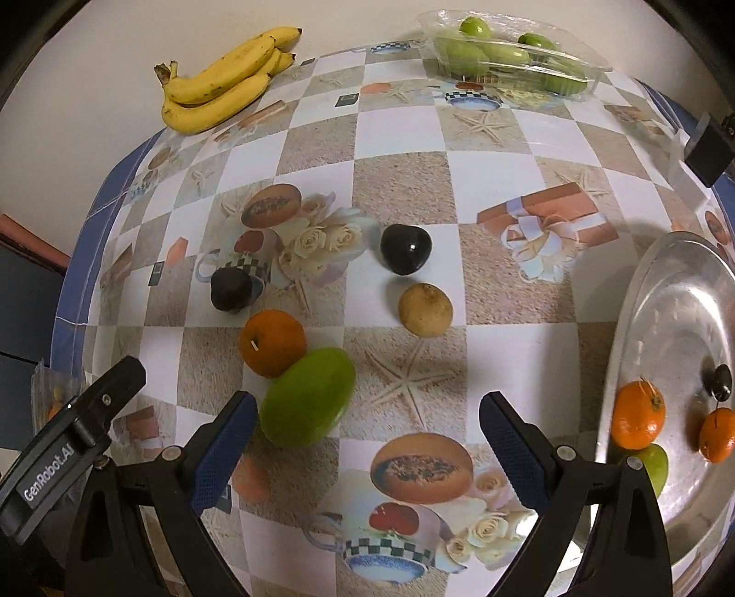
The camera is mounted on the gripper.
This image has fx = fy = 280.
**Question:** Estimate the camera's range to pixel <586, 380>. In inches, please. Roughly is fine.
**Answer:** 5 in.

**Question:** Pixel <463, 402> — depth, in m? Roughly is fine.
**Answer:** 0.13 m.

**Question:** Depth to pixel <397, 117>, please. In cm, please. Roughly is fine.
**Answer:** 19 cm.

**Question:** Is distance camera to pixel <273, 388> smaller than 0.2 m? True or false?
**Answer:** True.

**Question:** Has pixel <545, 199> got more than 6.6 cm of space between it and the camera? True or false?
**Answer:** True.

